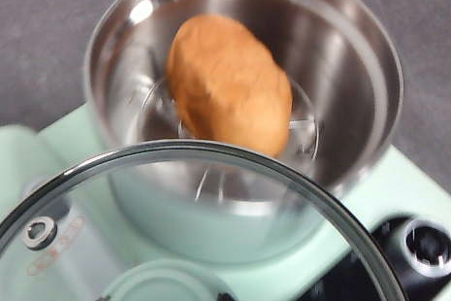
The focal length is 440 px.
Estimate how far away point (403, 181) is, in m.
0.287
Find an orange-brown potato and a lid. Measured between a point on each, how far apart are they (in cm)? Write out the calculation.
Orange-brown potato: pixel (229, 88), depth ~ 22.1 cm
Lid: pixel (87, 242), depth ~ 17.9 cm
Difference across the image ~ 9.7 cm
Depth difference = 22.1 - 17.9 = 4.2 cm
Straight-line distance = sqrt(difference across the image**2 + depth difference**2) = sqrt(9.7**2 + 4.2**2) = 10.6 cm
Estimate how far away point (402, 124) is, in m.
0.368
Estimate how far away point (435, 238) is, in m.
0.252
